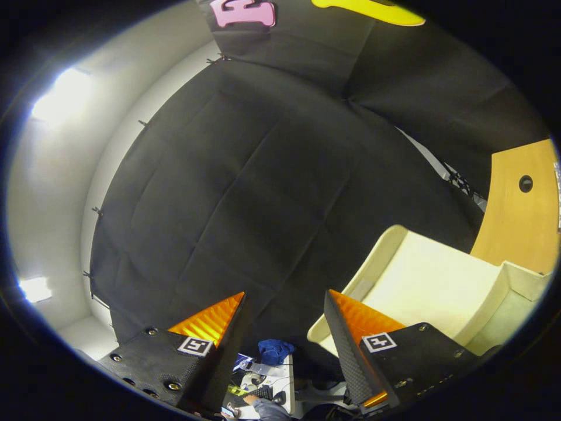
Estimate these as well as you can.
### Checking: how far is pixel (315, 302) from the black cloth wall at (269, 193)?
roughly 53.2 cm

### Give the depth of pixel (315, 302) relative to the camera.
roughly 68.1 cm

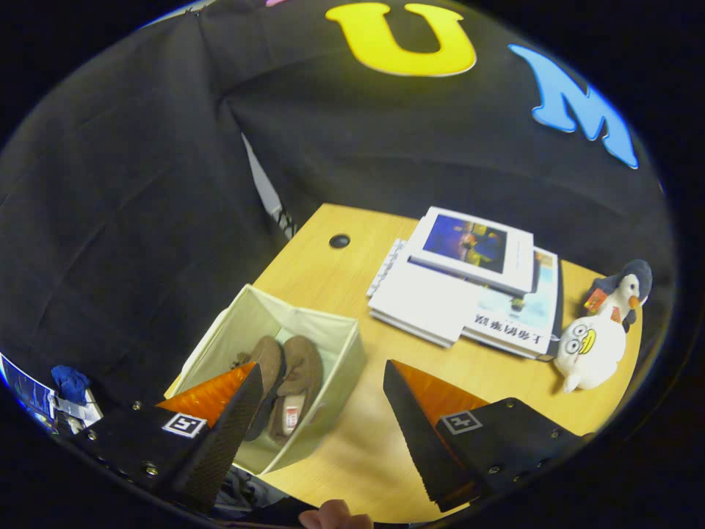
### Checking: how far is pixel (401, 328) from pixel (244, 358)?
roughly 28.5 cm

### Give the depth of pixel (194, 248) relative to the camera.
roughly 73.6 cm

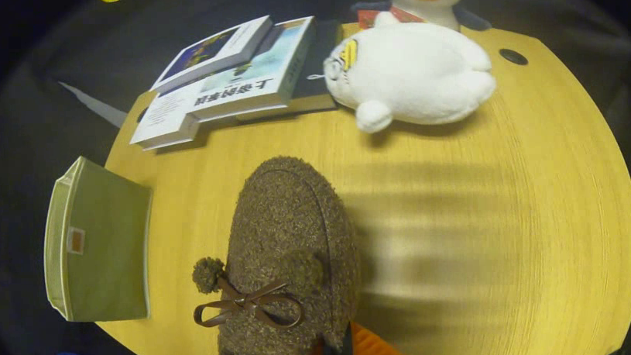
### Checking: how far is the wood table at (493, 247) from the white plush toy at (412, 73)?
roughly 21.4 cm

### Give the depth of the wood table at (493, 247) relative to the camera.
roughly 20.5 cm

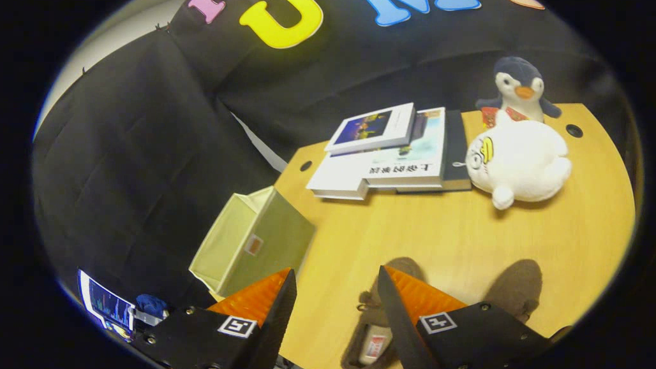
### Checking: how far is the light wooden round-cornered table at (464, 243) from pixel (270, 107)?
roughly 91.7 cm

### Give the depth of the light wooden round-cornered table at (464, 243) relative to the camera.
roughly 27.2 cm

